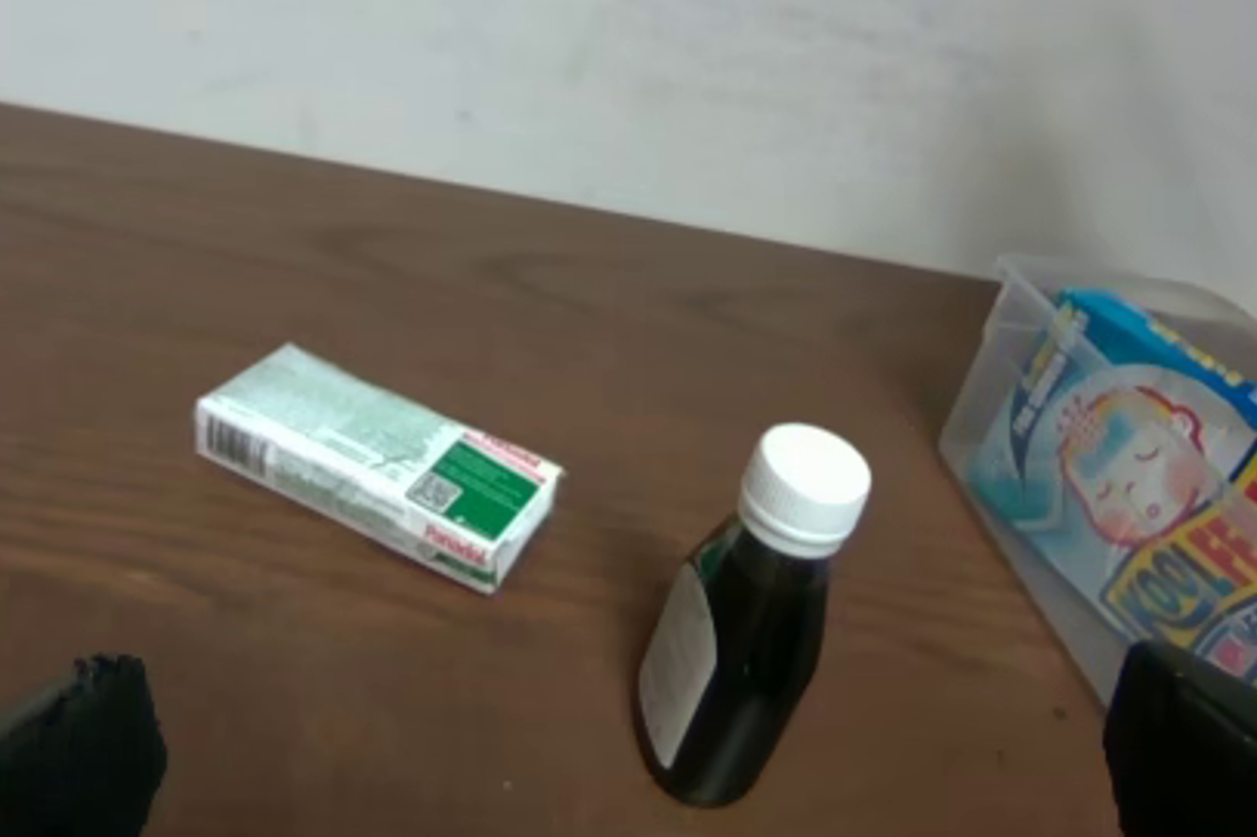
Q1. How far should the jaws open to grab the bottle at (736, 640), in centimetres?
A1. 4.2 cm.

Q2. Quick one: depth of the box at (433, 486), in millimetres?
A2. 335 mm.

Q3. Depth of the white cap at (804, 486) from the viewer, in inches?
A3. 9.6 in.

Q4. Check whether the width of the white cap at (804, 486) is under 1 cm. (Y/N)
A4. N.

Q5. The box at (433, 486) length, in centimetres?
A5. 12.2 cm.

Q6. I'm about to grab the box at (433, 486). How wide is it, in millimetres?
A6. 49 mm.

